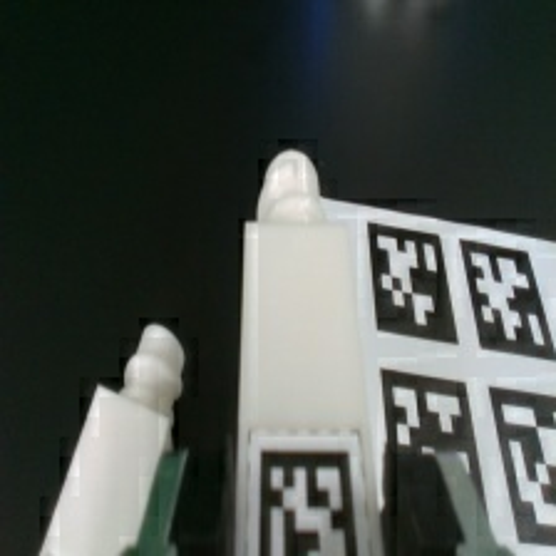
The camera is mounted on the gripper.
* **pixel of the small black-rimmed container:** Not in the image
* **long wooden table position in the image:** Can't see any long wooden table
* **measured depth of the marker board at x=465, y=361 (inches):** 9
* **farthest of the spot at x=6, y=224 and the spot at x=202, y=75:** spot at x=202, y=75
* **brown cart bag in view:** N
